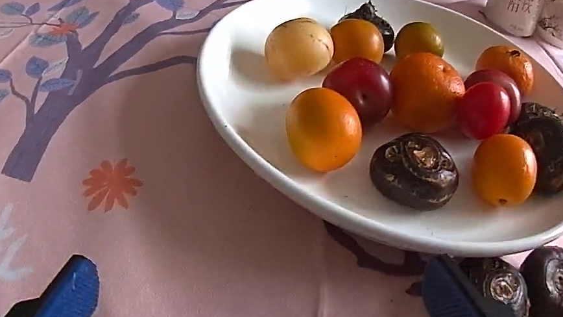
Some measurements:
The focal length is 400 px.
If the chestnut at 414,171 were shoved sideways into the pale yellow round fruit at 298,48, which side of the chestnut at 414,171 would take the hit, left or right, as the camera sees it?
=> left
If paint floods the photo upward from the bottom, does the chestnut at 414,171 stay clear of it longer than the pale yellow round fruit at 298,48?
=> no
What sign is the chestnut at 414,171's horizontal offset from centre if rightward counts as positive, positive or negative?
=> positive
